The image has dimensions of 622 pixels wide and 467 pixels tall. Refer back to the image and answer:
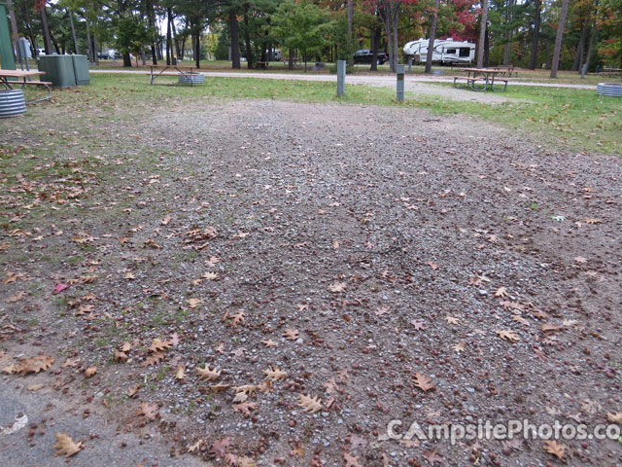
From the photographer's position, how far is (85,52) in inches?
2273

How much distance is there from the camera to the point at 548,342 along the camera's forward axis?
3.37m

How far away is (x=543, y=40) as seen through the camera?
4679 cm

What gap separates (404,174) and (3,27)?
1507cm

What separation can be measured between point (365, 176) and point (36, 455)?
5.46 metres

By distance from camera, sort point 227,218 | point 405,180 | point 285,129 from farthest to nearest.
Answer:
point 285,129 → point 405,180 → point 227,218

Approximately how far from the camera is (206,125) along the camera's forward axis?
33.1 feet

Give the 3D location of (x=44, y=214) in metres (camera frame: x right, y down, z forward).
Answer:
(-3.25, -0.23, 5.48)

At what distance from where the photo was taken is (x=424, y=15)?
32418 millimetres

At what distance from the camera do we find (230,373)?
312 cm

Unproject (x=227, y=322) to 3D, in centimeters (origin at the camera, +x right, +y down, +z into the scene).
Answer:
(-68, 73, 367)

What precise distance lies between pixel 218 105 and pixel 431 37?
21.7m

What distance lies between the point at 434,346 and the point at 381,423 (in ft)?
2.87

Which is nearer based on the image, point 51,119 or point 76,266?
point 76,266

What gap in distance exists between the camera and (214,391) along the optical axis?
2.97 metres

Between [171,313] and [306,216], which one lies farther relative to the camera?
[306,216]

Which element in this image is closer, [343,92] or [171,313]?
[171,313]

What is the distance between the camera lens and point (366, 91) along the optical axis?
56.3ft

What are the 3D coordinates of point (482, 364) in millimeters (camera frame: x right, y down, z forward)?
(1225, 933, 3177)

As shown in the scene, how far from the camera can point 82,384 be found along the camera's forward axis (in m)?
3.03

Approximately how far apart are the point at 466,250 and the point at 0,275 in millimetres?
4642

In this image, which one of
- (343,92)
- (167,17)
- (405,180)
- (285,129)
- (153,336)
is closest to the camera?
(153,336)

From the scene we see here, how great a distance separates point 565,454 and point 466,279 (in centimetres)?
193
